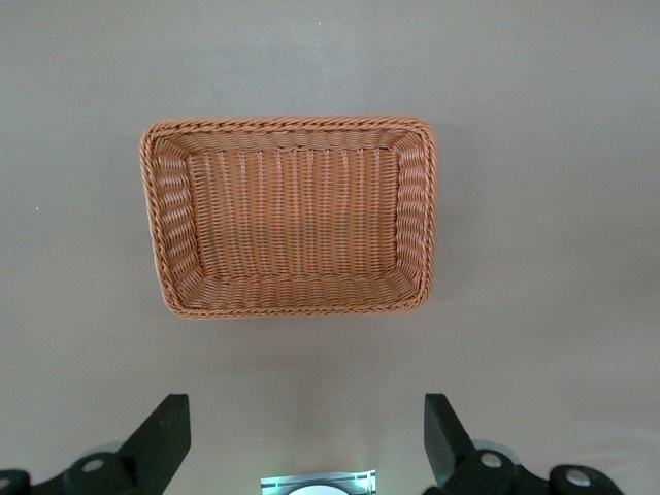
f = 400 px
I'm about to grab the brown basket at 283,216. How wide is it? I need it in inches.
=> 9.4 inches
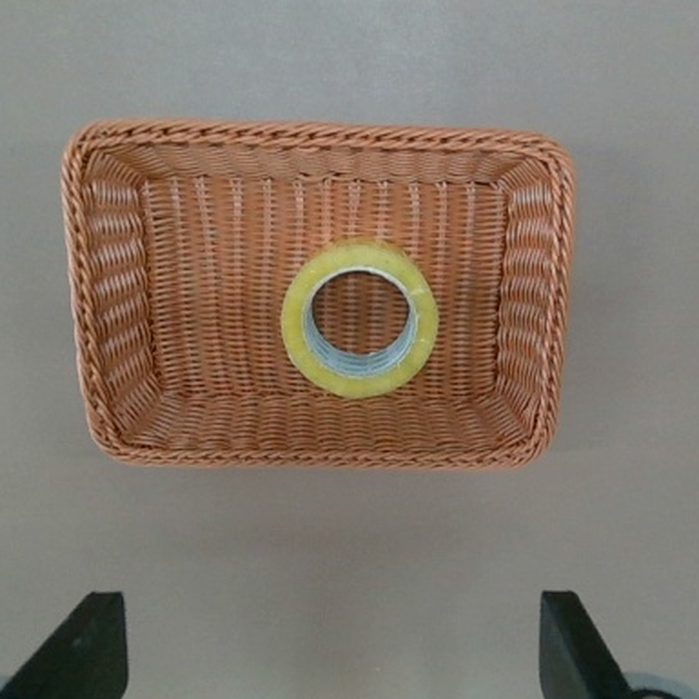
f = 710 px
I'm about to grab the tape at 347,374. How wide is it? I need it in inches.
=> 4.4 inches
